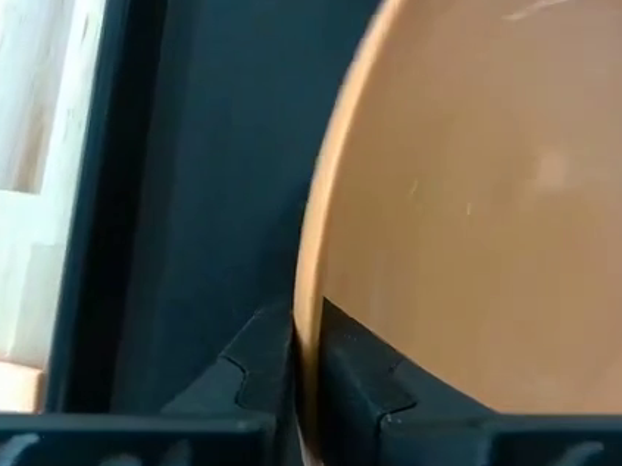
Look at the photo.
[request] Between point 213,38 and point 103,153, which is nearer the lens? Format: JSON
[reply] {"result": "point 103,153"}
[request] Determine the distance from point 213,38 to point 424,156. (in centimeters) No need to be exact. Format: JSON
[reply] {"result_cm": 14}
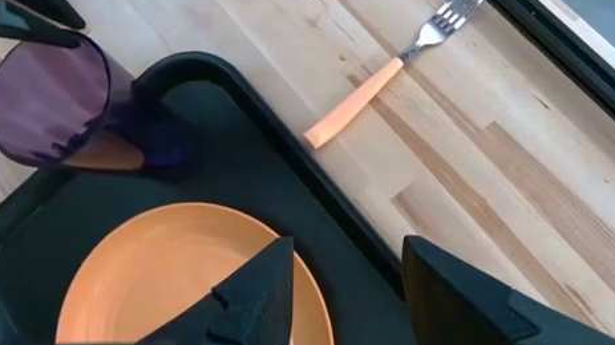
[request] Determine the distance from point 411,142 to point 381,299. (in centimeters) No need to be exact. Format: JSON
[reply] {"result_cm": 14}
